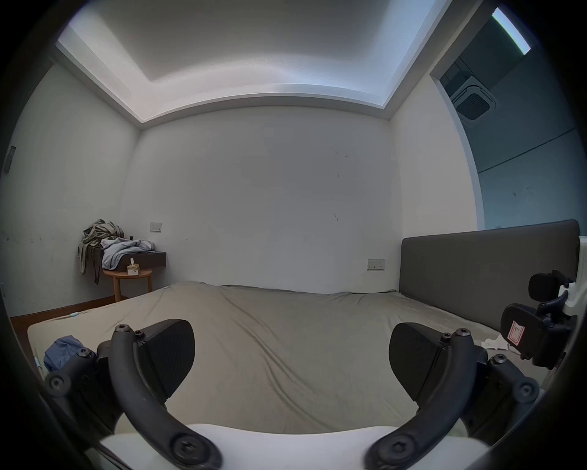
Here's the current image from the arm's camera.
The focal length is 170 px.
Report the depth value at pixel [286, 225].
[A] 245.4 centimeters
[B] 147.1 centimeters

B

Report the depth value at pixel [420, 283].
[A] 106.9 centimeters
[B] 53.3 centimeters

A

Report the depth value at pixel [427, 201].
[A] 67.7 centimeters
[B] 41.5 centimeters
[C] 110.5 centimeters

C

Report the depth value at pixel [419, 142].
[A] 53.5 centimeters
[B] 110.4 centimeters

B

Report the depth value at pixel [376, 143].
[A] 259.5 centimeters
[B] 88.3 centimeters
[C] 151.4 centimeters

C

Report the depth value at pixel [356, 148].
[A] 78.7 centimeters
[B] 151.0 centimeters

B

